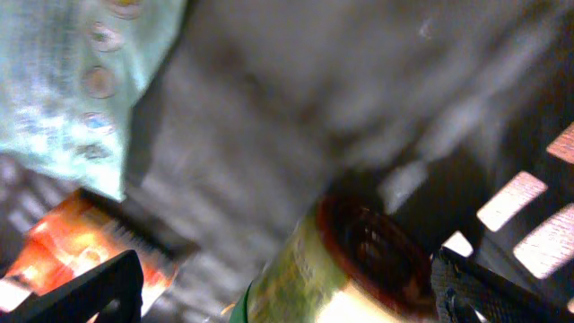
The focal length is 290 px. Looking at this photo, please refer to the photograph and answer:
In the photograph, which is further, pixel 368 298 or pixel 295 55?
pixel 295 55

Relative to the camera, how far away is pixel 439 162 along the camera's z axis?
13.6 cm

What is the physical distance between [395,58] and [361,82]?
0.053 feet

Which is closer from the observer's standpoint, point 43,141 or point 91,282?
point 91,282

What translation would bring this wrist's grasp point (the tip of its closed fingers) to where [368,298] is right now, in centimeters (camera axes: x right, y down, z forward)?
(2.7, 1.1, -0.1)

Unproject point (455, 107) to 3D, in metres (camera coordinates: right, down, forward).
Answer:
(0.073, -0.024, 0.126)

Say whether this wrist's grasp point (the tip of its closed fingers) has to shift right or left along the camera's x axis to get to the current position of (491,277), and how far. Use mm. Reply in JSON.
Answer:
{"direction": "right", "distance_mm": 54}

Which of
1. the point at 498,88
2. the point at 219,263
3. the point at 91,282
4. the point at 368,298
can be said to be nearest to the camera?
the point at 91,282

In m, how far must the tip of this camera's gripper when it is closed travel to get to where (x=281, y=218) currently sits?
0.063

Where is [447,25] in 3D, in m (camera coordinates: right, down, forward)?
(0.063, -0.054, 0.114)

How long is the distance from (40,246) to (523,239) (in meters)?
0.219

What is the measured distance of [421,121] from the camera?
13.0 cm

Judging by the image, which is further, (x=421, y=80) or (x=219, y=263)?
(x=219, y=263)

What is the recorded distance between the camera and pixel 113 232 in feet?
0.519

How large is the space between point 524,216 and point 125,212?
0.192 meters

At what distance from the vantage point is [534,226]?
0.104 m

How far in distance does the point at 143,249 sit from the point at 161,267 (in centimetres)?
1.4

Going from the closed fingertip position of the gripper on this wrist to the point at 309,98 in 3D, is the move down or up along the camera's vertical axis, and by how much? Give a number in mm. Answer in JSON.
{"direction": "up", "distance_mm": 62}

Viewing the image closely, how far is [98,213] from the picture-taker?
0.160 m

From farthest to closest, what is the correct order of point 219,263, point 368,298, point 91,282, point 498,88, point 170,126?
point 219,263, point 170,126, point 498,88, point 368,298, point 91,282

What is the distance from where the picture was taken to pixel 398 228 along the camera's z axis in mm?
151

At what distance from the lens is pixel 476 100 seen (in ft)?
0.406

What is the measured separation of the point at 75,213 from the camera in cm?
15.2

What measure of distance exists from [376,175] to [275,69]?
0.227 ft

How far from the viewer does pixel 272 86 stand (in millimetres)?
130

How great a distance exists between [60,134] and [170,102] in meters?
0.047

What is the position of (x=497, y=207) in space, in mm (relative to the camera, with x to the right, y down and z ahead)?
(86, 19, 118)
